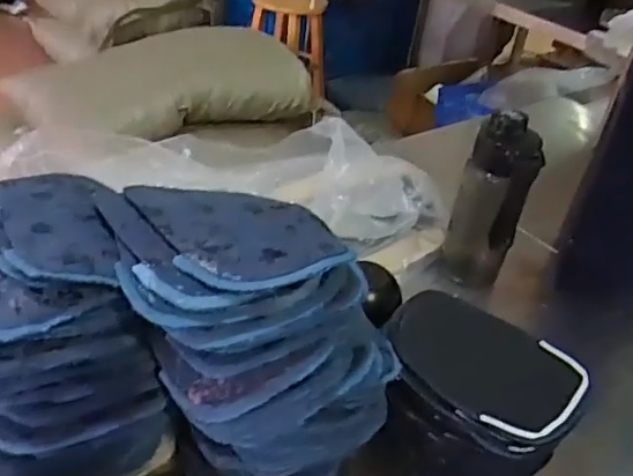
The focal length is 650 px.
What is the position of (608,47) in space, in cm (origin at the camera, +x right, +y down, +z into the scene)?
(78.4, -51.1, 173.9)

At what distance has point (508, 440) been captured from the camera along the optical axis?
0.473 meters

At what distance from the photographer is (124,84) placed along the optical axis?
6.158 ft

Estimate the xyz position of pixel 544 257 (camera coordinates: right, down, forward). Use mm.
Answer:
(318, 27, 901)

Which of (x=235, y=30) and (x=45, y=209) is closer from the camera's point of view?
(x=45, y=209)

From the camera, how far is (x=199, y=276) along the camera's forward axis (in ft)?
1.243

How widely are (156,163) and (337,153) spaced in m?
0.232

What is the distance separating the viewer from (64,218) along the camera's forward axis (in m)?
0.428

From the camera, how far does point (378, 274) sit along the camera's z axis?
2.290 ft

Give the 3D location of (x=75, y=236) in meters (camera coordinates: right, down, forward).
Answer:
(-0.153, -0.001, 0.411)

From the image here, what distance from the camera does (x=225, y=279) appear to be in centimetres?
37.6

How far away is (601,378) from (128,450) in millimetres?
645

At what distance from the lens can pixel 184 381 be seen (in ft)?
1.397

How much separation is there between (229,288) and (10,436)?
6.79 inches

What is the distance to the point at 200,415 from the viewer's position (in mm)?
418

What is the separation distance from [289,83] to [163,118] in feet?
1.551

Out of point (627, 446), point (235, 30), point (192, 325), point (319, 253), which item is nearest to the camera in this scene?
point (192, 325)

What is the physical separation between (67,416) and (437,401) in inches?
10.59

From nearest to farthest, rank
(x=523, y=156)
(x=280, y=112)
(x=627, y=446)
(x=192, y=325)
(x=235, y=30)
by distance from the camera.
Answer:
(x=192, y=325), (x=523, y=156), (x=627, y=446), (x=235, y=30), (x=280, y=112)

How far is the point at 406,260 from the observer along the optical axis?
31.79 inches

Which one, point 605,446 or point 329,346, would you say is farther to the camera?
point 605,446

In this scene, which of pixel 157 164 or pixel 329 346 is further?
pixel 157 164

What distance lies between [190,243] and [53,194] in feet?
0.422
